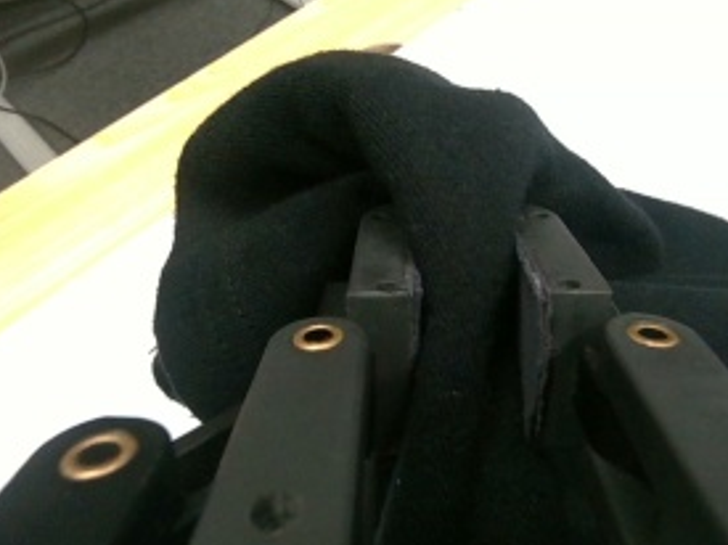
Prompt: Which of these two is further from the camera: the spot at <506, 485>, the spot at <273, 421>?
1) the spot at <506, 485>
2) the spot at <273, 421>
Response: 1

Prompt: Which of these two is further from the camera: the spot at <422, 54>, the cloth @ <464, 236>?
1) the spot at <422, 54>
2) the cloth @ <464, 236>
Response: 1

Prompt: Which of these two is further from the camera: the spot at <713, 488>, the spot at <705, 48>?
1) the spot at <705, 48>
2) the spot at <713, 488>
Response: 1

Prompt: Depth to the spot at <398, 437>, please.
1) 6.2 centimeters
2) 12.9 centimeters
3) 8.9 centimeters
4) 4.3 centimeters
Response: 3

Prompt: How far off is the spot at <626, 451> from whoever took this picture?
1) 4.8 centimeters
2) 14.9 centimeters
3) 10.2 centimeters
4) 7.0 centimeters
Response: 4

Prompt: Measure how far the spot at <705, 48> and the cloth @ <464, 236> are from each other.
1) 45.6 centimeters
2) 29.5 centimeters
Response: 2

